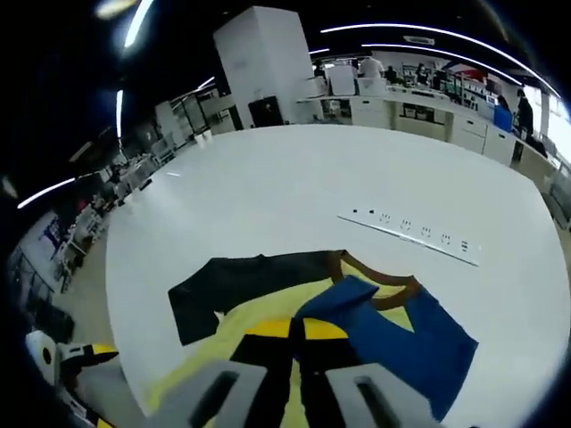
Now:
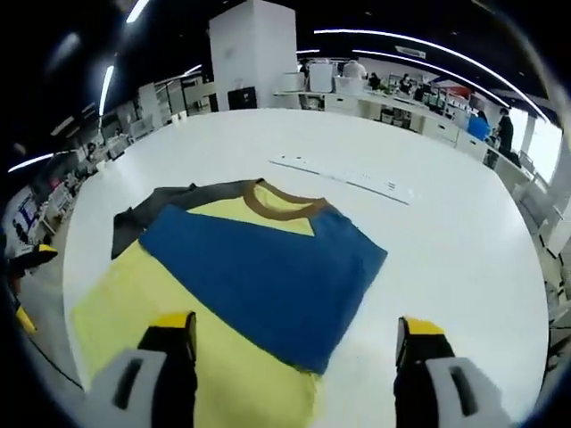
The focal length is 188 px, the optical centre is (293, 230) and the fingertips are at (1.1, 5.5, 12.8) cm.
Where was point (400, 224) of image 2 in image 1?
[474, 296]
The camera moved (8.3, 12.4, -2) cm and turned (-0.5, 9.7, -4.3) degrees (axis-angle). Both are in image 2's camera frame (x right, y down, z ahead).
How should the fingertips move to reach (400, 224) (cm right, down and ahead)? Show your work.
Same point in image 1: (474, 296)
Lens distortion: too large to triangulate
Depth: about 23.9 cm
Right of the camera: about 15.2 cm
Down from the camera: about -0.8 cm
From the fingertips = (right, down, depth) - fingertips = (15.2, -0.8, 23.9) - (1.1, 5.5, 12.8) = (14.1, -6.3, 11.1) cm
Is that point where the fingertips would close? no
